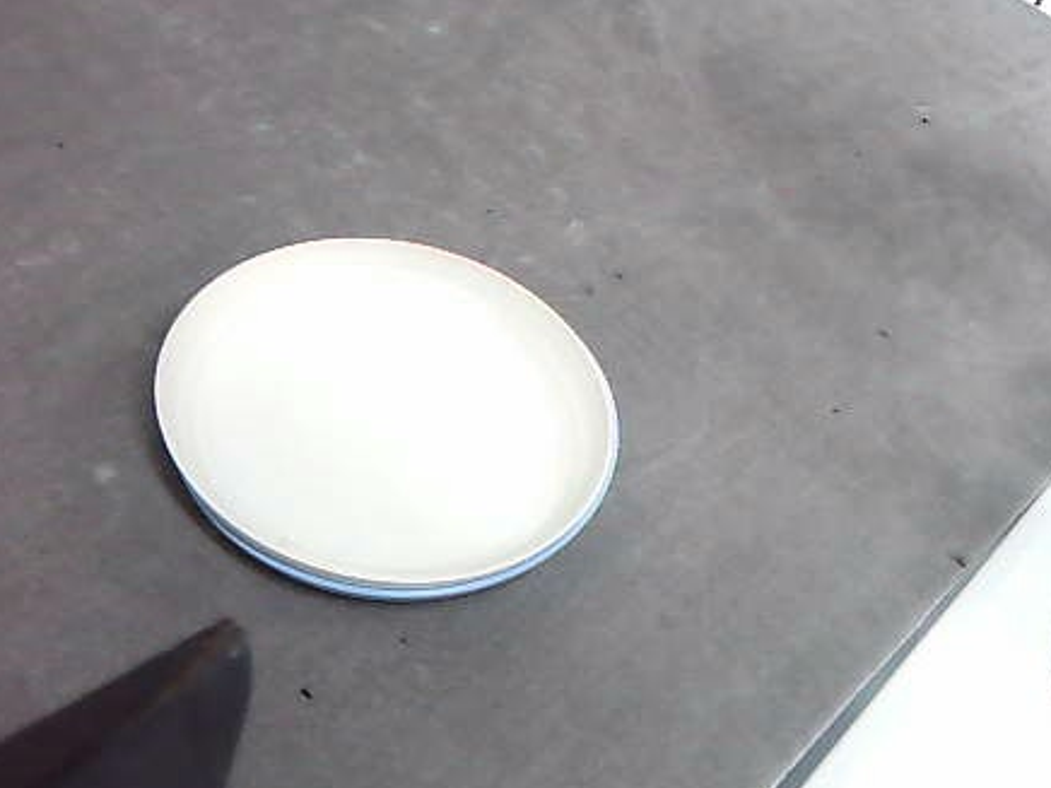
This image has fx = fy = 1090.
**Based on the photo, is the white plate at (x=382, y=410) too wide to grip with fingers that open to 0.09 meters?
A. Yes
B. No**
A

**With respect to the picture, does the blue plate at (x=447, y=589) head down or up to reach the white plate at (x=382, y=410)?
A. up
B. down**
A

